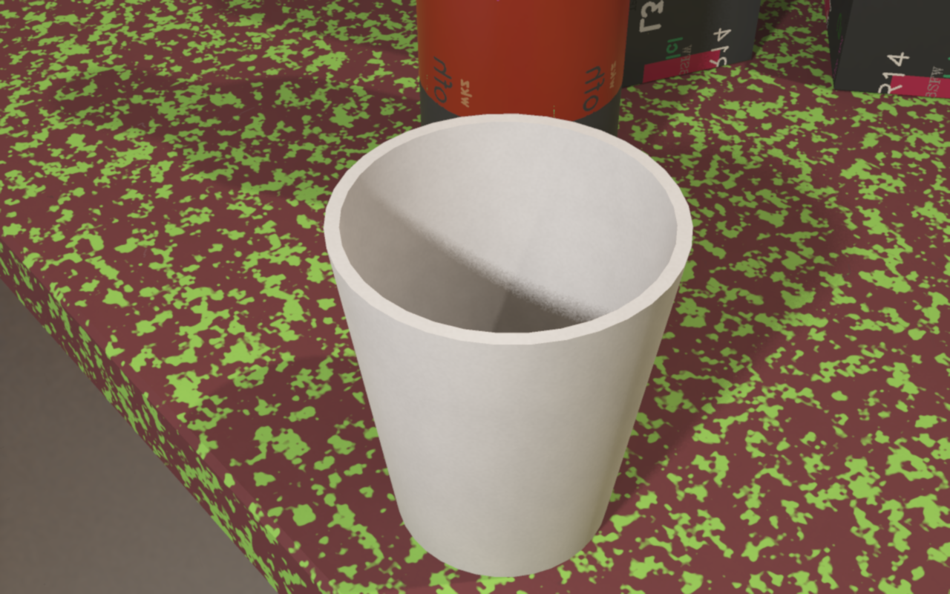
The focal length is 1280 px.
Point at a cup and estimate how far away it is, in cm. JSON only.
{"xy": [499, 260], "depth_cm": 29.8}
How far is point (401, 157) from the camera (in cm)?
27.3
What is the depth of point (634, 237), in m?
0.275
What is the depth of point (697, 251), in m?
0.376
